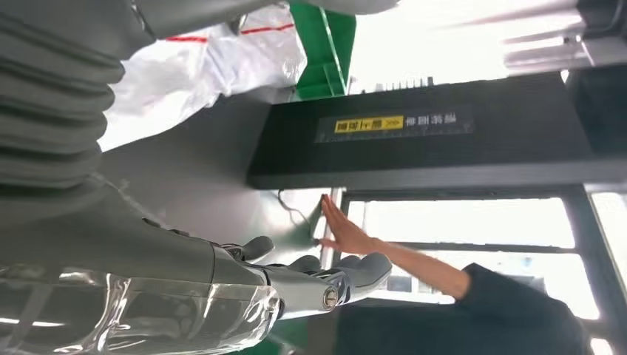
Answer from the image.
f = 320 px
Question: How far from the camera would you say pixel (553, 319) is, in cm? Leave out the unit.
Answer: 56.7

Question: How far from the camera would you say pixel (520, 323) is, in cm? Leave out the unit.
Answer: 58.0

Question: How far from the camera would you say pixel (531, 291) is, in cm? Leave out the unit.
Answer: 59.2

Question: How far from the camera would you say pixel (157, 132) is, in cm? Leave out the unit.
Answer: 26.9

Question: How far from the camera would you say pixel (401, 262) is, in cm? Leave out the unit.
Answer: 62.6

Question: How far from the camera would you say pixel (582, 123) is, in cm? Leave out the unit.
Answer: 28.5

